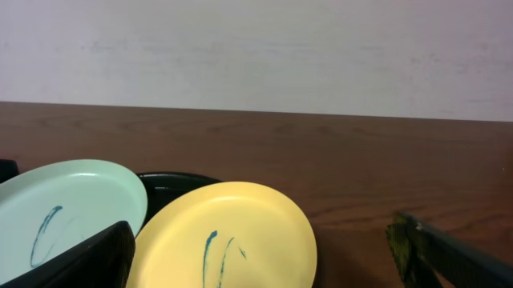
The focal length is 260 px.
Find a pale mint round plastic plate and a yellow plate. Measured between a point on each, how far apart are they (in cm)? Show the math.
Pale mint round plastic plate: pixel (66, 199), depth ≈ 31.8 cm
Yellow plate: pixel (228, 239), depth ≈ 27.7 cm
Difference in the image plane ≈ 20.7 cm
Depth difference = 31.8 - 27.7 = 4.1 cm
Straight-line distance = √(difference in the image plane² + depth difference²) = √(20.7² + 4.1²) = 21.1 cm
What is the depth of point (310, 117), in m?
0.592
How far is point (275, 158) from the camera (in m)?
0.446
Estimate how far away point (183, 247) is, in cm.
27.1
